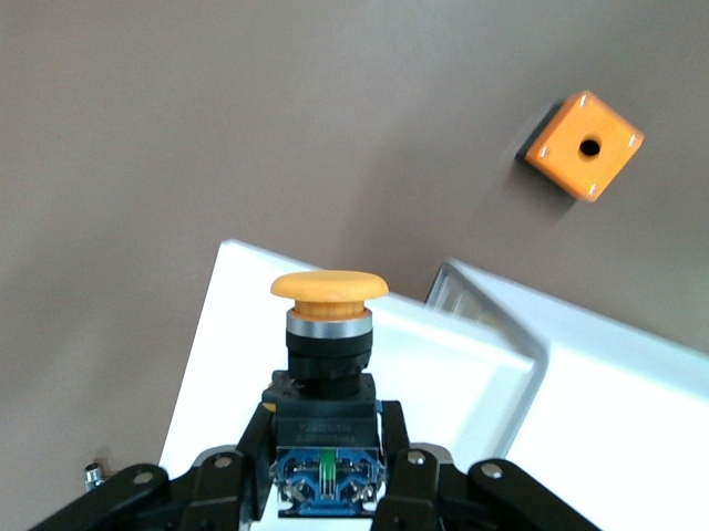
Query: Does the yellow button seen at (584,146) fit in 4 cm of space side to side?
Result: no
